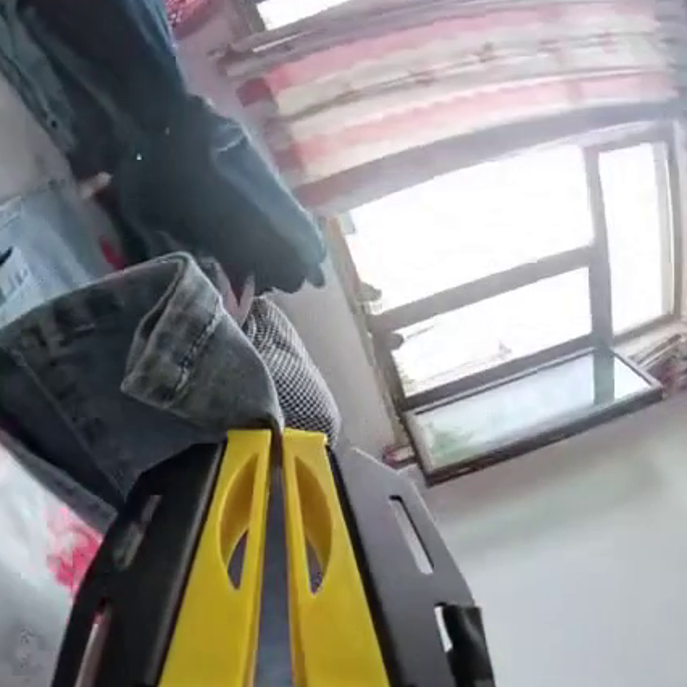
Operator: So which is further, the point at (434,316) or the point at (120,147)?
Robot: point at (434,316)
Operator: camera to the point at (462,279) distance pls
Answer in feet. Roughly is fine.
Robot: 9
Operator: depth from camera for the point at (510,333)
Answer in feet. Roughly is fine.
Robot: 9
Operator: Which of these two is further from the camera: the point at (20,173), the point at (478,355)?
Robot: point at (478,355)
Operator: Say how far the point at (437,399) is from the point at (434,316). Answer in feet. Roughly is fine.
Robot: 2
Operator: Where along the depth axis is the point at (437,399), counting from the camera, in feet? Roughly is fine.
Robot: 9
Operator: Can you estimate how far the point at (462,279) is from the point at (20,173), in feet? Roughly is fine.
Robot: 8
